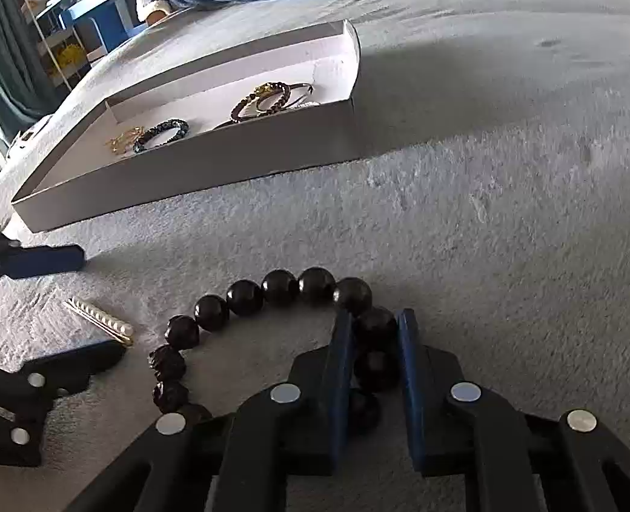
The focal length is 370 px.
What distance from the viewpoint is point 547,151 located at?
0.163 m

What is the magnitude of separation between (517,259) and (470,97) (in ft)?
0.471

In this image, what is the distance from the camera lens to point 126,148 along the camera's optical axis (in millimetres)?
309

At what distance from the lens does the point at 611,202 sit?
128mm

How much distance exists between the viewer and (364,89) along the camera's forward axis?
26.0 cm

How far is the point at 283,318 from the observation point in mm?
140

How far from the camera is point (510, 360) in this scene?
0.333 ft

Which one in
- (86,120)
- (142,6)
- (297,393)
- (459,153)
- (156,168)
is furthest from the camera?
(142,6)

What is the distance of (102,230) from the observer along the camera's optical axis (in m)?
0.224

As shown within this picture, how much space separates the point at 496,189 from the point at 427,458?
13.1 centimetres

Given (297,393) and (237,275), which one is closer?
(297,393)

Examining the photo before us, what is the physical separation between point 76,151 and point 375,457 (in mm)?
381

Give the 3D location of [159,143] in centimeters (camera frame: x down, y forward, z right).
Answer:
(-9.4, 29.3, -13.7)

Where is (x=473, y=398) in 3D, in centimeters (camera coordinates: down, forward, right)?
(3.1, 7.1, 3.3)

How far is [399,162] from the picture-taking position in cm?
18.6

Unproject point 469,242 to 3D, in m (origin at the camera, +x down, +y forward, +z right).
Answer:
(-0.005, 0.139, 0.061)

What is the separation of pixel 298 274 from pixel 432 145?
104 millimetres

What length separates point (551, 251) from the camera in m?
0.123

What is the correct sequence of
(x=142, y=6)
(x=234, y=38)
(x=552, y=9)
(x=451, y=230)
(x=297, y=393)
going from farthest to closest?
(x=142, y=6), (x=234, y=38), (x=552, y=9), (x=451, y=230), (x=297, y=393)

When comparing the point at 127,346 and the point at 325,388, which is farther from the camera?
the point at 127,346

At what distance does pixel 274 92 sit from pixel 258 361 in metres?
0.230

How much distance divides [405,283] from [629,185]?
0.409 feet

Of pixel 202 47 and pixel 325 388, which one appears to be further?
pixel 202 47
